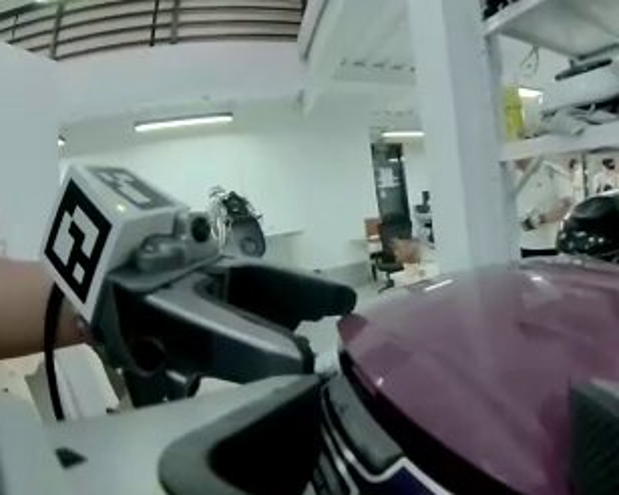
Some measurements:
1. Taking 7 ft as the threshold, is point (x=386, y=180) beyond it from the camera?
Yep.
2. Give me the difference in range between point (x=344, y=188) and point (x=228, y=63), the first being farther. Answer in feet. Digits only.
4.7
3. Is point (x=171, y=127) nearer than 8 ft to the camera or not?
Nope.
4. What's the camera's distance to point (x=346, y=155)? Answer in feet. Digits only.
14.8
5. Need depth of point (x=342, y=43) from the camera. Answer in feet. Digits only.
7.5
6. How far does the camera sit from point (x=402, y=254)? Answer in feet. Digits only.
6.7
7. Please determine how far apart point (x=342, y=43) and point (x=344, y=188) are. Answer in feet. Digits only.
8.0
